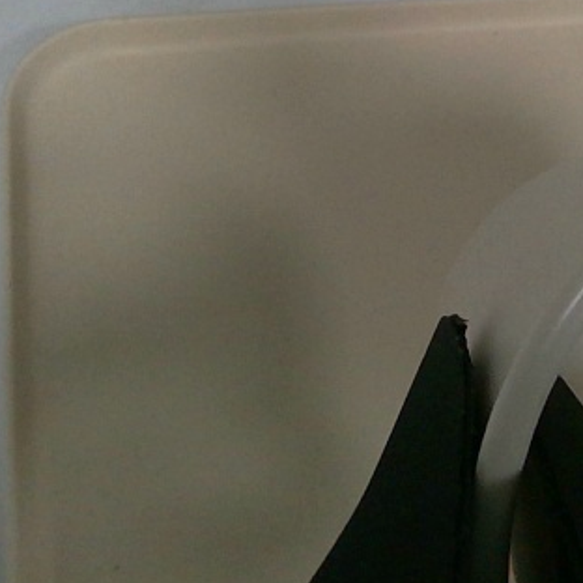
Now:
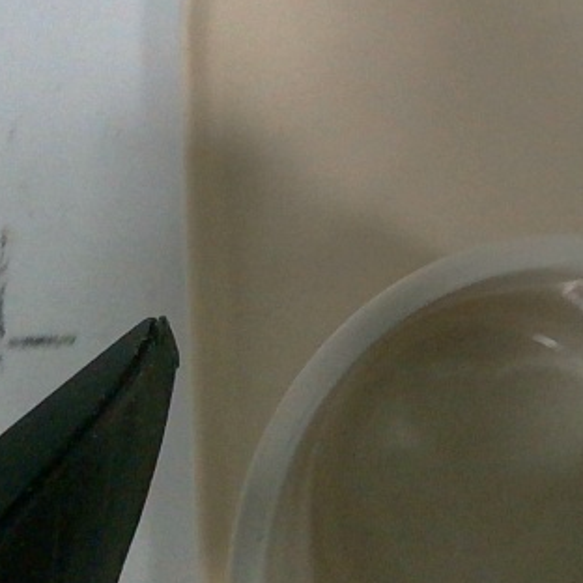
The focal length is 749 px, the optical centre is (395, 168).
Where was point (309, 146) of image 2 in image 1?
[116, 207]
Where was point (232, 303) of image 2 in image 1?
[46, 340]
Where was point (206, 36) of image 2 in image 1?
[25, 122]
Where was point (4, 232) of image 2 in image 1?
out of view
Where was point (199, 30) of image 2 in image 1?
[18, 118]
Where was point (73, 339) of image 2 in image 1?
out of view
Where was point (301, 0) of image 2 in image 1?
[109, 92]
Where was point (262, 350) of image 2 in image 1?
[74, 377]
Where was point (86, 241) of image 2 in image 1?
out of view
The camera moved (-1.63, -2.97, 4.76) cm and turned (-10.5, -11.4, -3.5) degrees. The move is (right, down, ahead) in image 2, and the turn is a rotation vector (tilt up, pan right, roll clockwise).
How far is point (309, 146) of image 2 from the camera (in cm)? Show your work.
Same point in image 1: (116, 207)
Lens distortion: small
Corrected for the turn = (116, 207) rotated by (10.5, 11.4, 3.5) degrees = (277, 58)
Disparity in y = 58 − 146 = -88 px
Pixels from centre = 58 − 168 = -110 px
Depth = (focal length × move down − pixels from centre × move ahead) / disparity = (749 × (-2.97) − (-110) × 4.76) / (-88) = (-2224.53 − (-523.6)) / (-88) = -1700.93 / (-88) = 19.3 cm
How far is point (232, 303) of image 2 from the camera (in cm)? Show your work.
Same point in image 1: (46, 340)
Lens distortion: small
Corrected for the turn = (46, 340) rotated by (10.5, 11.4, 3.5) degrees = (215, 178)
Disparity in y = 178 − 303 = -125 px
Pixels from centre = 178 − 168 = 10 px
Depth = (focal length × move down − pixels from centre × move ahead) / disparity = (749 × (-2.97) − 10 × 4.76) / (-125) = (-2224.53 − 47.6) / (-125) = -2272.13 / (-125) = 18.2 cm
